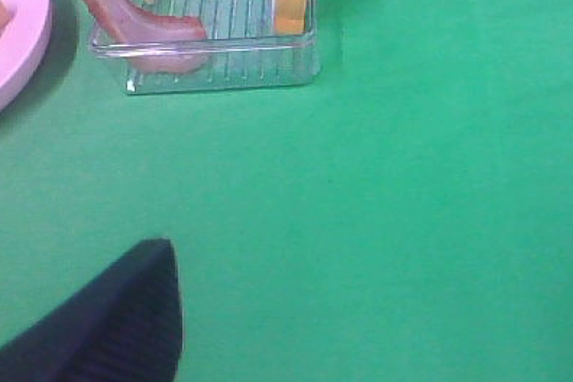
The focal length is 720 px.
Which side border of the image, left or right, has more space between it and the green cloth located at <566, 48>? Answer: Left
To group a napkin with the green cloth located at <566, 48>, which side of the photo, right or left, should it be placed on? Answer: Right
